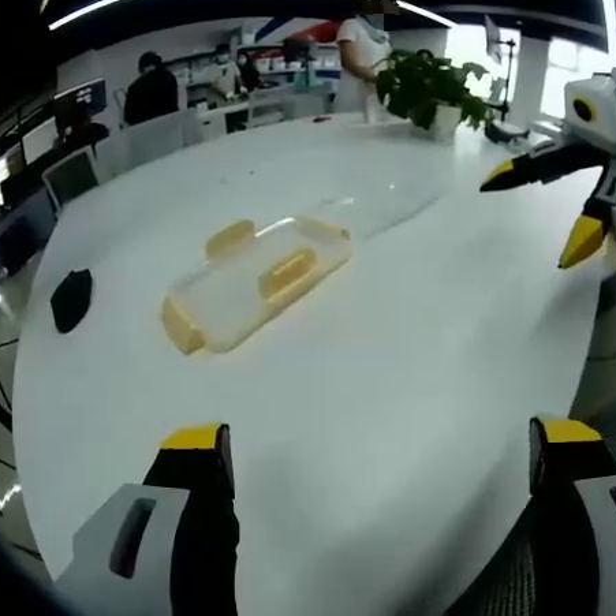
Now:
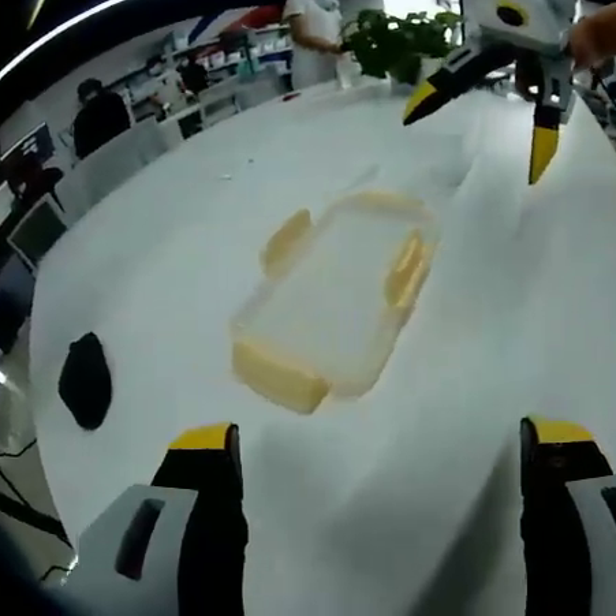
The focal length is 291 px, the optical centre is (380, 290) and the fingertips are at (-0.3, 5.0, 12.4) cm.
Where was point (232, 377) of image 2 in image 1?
[158, 318]
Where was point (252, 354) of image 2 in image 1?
[171, 306]
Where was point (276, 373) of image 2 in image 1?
[178, 321]
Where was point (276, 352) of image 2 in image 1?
[189, 312]
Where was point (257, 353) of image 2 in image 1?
[174, 306]
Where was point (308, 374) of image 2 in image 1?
[191, 326]
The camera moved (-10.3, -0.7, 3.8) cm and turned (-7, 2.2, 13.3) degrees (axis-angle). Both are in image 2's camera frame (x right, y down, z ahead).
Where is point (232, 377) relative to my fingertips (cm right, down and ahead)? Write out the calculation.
Match in image 1: (158, 318)
Lens distortion: too large to triangulate
Depth ≈ 16.3 cm
Right of the camera ≈ -9.4 cm
Down from the camera ≈ 5.5 cm
Offset = (right, down, depth) - fingertips = (-9.4, 5.5, 16.3) - (-0.3, 5.0, 12.4) = (-9.1, 0.5, 3.9) cm
Is that point where the fingertips would close? no
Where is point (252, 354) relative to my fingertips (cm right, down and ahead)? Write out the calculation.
Match in image 1: (171, 306)
Lens distortion: too large to triangulate
Depth ≈ 15.6 cm
Right of the camera ≈ -7.5 cm
Down from the camera ≈ 3.7 cm
Offset = (right, down, depth) - fingertips = (-7.5, 3.7, 15.6) - (-0.3, 5.0, 12.4) = (-7.2, -1.3, 3.2) cm
Is that point where the fingertips would close? no
